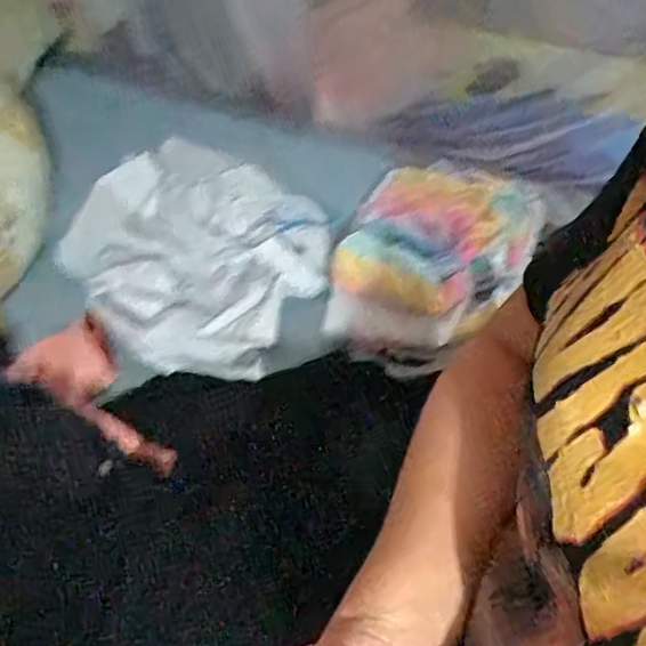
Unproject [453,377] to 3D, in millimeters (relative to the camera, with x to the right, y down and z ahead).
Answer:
(70, 29, 364)

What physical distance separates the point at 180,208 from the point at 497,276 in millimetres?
479

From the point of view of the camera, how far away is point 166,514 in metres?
0.746

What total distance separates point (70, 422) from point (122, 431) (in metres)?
0.058

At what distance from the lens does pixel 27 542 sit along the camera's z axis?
0.688m

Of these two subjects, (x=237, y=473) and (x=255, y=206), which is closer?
(x=237, y=473)

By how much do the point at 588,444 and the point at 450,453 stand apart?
13.7cm

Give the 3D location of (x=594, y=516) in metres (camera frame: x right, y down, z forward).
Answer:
(0.078, 0.056, 0.197)

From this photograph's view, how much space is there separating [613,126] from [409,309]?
57.8 cm

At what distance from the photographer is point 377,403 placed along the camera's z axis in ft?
2.668

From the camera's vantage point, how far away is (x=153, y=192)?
1.026 m

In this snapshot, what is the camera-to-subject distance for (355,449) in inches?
31.58

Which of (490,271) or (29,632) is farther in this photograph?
(490,271)

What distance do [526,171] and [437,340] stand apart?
0.466 metres

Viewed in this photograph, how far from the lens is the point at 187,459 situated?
2.536 feet

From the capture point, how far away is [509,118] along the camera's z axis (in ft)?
3.977

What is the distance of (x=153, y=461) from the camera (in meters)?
0.763

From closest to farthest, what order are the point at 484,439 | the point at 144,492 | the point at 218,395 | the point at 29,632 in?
the point at 484,439 < the point at 29,632 < the point at 144,492 < the point at 218,395

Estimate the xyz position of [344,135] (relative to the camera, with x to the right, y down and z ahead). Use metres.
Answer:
(0.039, -0.348, 1.268)

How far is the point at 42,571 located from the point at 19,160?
66.2cm

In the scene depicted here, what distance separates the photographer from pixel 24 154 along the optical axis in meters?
1.065

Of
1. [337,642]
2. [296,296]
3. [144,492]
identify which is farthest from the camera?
[296,296]

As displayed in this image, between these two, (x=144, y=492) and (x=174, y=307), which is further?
(x=174, y=307)
